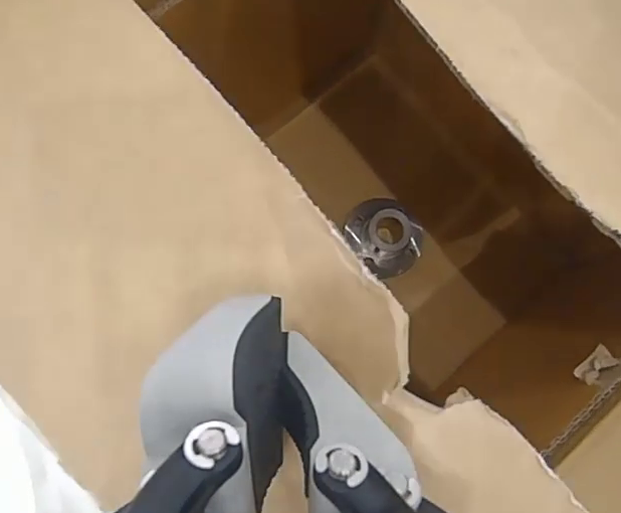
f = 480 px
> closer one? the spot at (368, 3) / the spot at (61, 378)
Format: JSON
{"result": "spot at (61, 378)"}
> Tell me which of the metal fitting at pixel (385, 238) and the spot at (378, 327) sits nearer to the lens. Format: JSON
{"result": "spot at (378, 327)"}
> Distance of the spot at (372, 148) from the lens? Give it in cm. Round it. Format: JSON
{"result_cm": 37}
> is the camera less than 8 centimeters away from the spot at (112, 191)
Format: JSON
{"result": false}
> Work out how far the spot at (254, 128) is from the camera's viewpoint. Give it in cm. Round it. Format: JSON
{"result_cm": 35}
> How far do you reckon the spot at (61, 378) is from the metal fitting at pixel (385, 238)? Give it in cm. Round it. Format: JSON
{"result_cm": 24}
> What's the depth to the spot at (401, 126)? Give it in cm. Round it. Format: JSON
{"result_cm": 38}
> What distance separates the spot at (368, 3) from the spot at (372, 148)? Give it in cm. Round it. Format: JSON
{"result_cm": 9}
